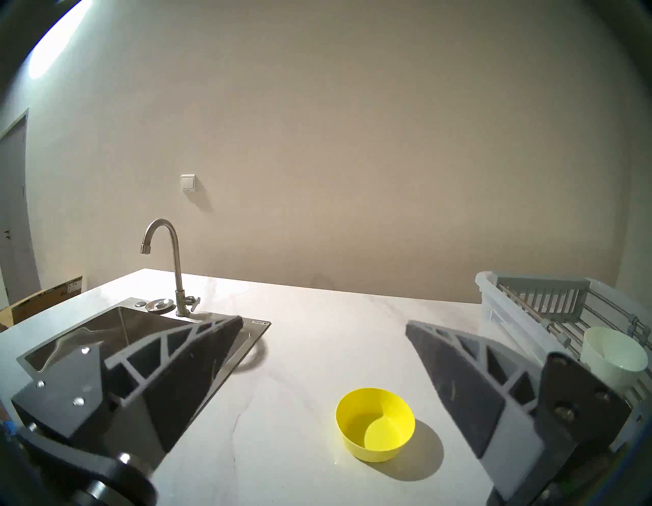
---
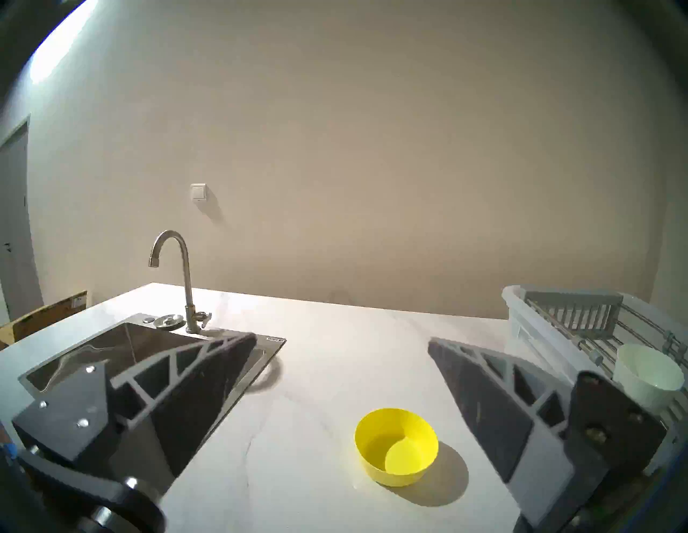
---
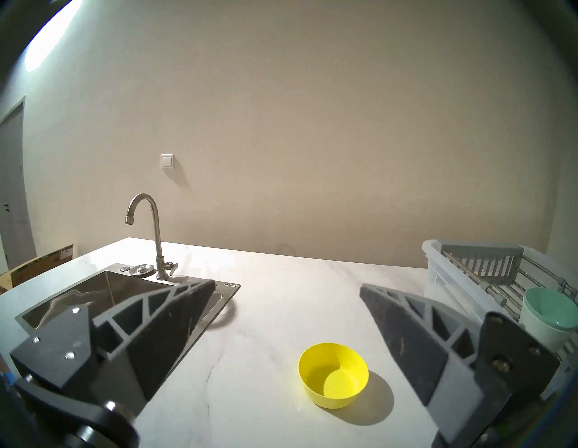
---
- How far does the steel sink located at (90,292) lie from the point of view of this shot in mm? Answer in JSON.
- {"value_mm": 586}
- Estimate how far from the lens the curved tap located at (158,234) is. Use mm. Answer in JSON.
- {"value_mm": 661}
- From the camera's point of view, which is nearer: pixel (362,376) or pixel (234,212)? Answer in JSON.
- {"value": "pixel (362,376)"}
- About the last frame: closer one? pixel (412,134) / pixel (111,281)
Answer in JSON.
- {"value": "pixel (111,281)"}
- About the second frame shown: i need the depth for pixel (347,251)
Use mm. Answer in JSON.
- {"value_mm": 1139}
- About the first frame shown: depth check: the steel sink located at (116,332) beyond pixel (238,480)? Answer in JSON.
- {"value": true}
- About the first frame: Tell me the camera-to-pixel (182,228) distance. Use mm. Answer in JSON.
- {"value_mm": 1244}
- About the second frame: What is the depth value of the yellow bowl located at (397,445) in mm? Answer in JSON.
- {"value_mm": 379}
